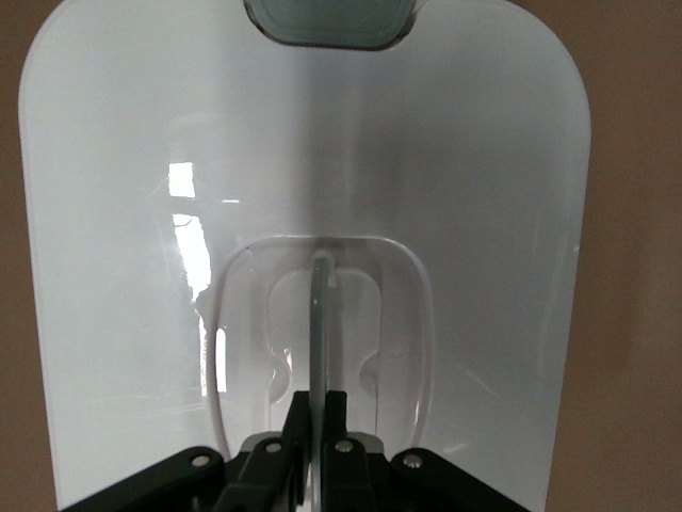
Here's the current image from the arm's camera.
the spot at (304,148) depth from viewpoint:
9.1 inches.
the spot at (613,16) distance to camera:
12.2 inches.
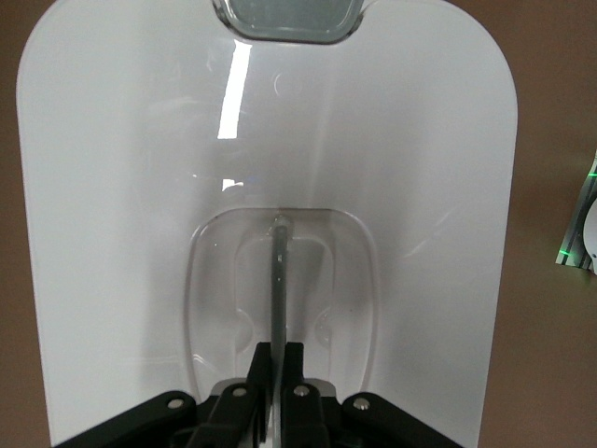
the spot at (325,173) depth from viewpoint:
8.5 inches.
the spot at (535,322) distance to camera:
21.3 inches.
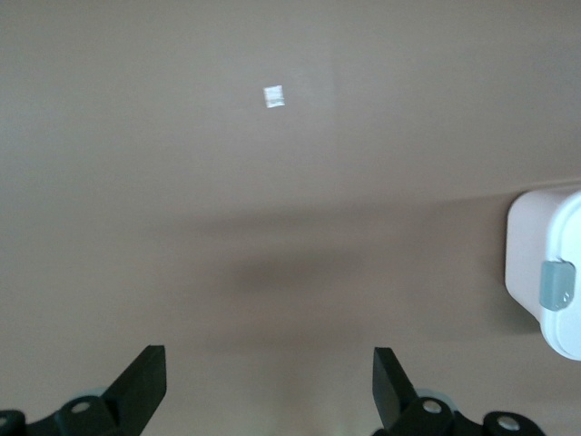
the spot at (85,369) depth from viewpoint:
24.2 inches.
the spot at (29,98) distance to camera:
19.8 inches.
